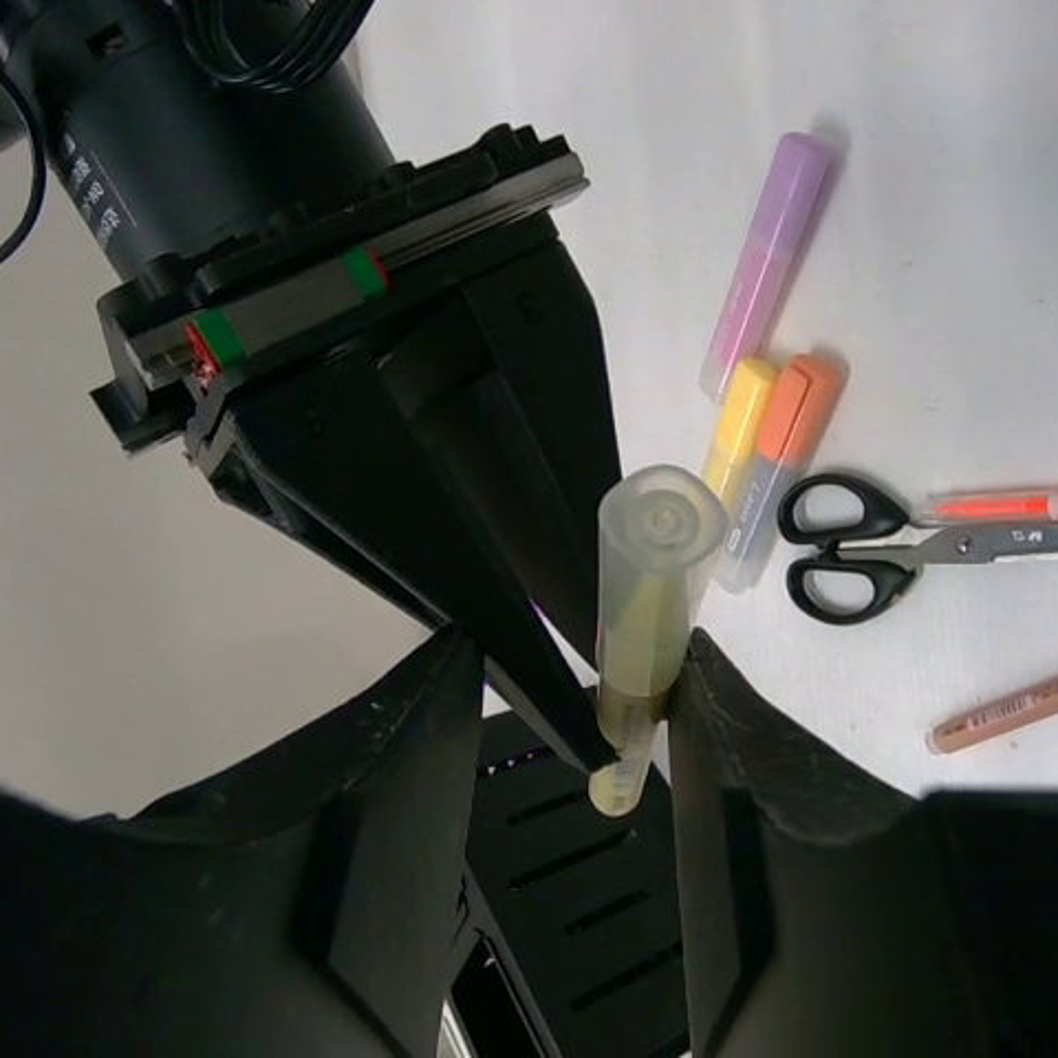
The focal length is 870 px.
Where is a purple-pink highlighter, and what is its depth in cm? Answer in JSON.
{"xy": [770, 261], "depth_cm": 35.7}
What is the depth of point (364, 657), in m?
0.695
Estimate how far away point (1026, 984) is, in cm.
3.1
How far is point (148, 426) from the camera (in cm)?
18.8
